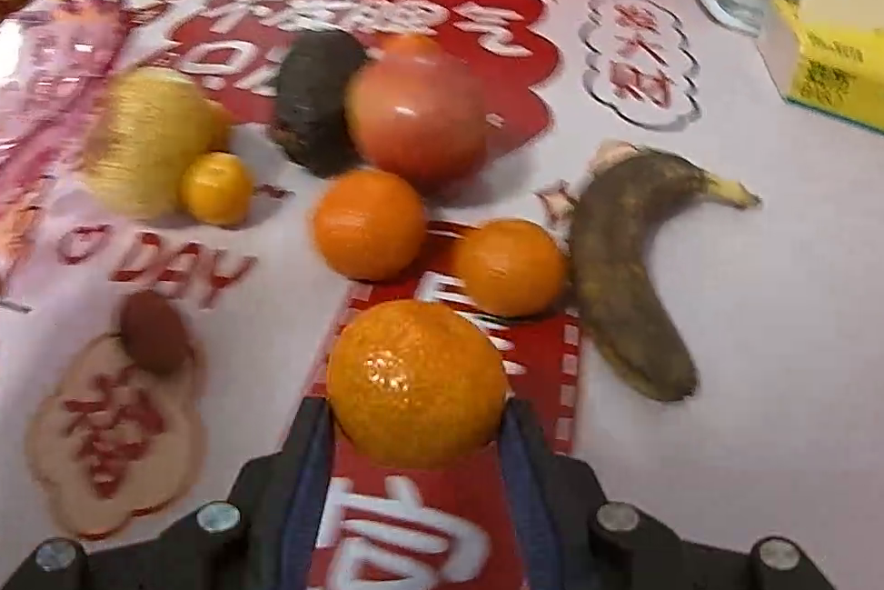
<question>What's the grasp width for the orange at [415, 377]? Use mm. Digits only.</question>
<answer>38</answer>
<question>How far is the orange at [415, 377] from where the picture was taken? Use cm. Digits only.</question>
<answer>10.7</answer>
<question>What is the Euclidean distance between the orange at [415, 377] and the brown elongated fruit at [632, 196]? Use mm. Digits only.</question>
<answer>150</answer>
